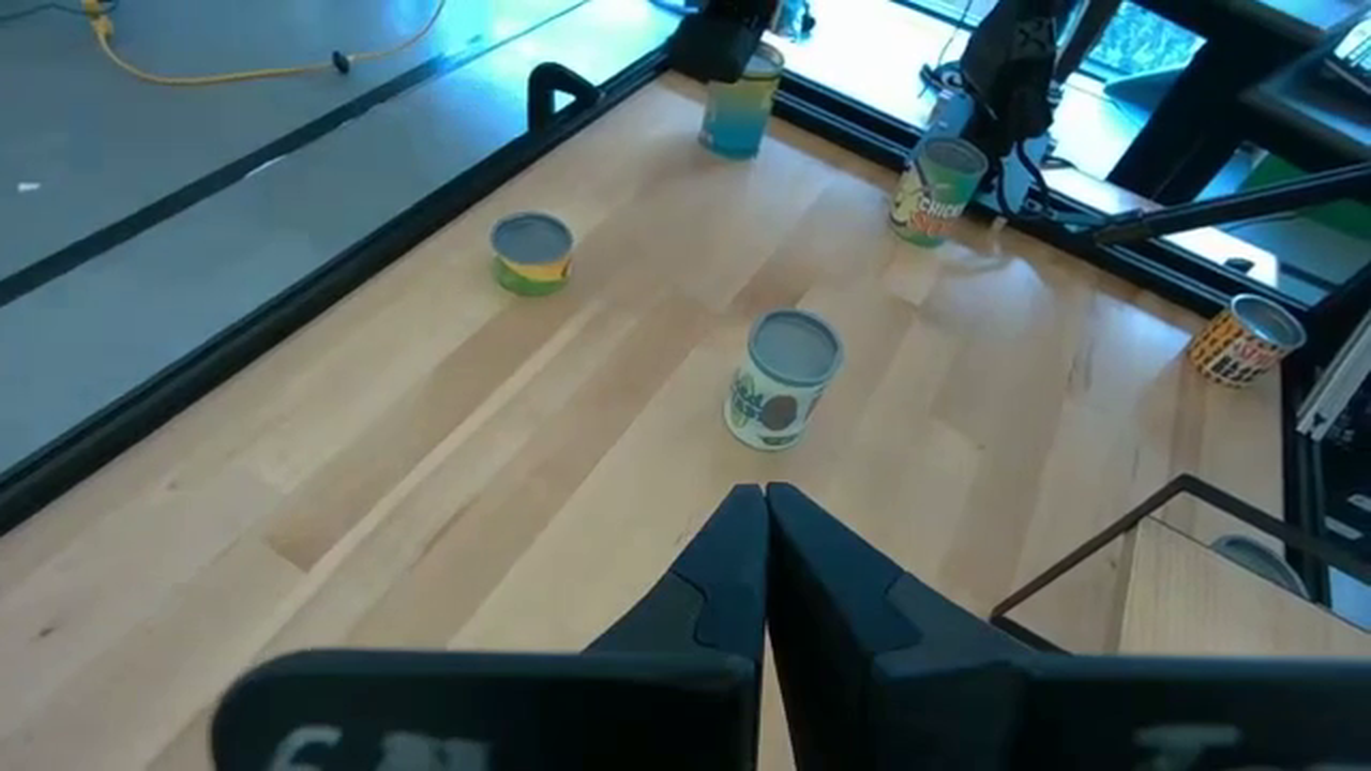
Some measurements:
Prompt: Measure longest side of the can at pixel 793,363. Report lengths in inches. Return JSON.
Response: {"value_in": 4.1}

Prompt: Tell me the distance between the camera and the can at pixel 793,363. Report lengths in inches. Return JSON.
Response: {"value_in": 18.3}

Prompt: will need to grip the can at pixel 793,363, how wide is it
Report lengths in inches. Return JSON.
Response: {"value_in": 2.2}

